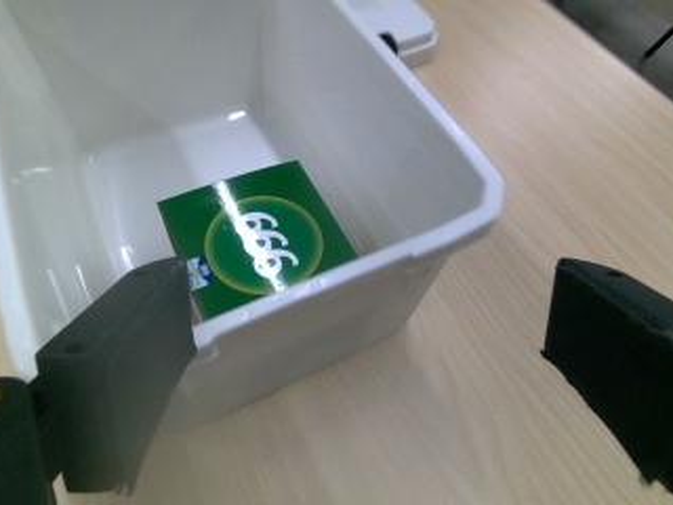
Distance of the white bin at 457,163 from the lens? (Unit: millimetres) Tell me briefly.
The white bin at 457,163 is at a depth of 194 mm.
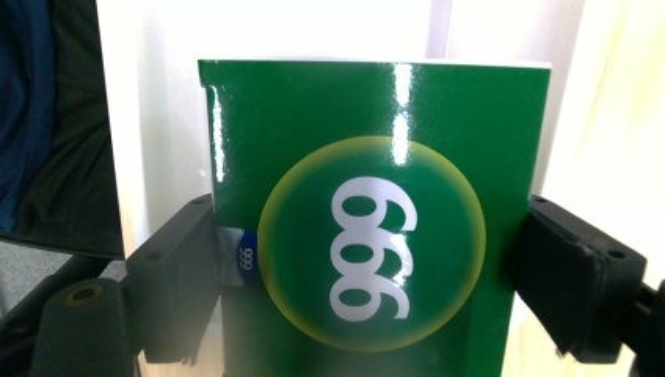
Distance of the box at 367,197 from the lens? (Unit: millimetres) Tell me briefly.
The box at 367,197 is at a depth of 76 mm.
